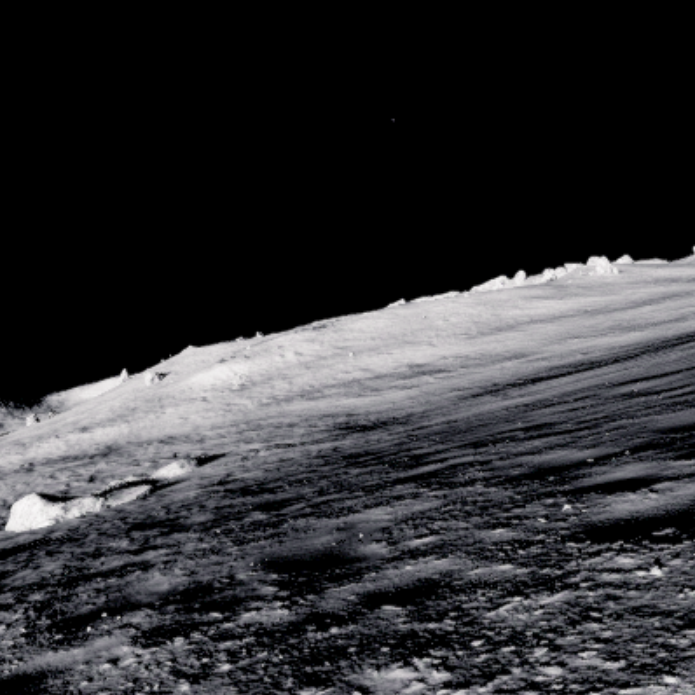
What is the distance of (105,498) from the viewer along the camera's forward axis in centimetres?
1948

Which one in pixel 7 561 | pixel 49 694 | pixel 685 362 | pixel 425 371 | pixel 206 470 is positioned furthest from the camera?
pixel 425 371

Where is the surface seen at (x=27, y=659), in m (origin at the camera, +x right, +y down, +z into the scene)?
(-2.16, 2.10, 3.77)

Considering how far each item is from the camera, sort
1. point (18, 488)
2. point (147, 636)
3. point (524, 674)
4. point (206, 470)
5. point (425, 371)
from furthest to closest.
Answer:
point (425, 371), point (18, 488), point (206, 470), point (147, 636), point (524, 674)

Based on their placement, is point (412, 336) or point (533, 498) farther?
point (412, 336)

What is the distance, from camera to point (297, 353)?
72370 millimetres

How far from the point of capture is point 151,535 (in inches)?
341

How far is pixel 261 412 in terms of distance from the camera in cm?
4709

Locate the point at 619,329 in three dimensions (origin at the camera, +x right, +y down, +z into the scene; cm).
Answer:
(2194, -141, 4571)

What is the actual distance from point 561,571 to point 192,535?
5691 millimetres

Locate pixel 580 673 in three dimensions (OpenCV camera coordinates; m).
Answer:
(0.78, 1.10, 1.92)

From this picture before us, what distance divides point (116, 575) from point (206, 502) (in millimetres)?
5864

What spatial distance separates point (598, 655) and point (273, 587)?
95.5 inches

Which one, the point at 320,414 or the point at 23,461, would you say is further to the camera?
the point at 23,461

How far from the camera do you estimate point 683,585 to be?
7.70ft

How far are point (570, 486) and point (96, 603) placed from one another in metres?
4.11

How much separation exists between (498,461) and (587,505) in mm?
2733

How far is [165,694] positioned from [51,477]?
39.1 metres

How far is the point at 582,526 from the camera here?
345cm

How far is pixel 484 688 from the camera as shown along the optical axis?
198 cm

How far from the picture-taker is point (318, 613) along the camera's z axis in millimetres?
3147

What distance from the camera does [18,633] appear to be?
4565 millimetres

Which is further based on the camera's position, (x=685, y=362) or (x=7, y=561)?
(x=685, y=362)
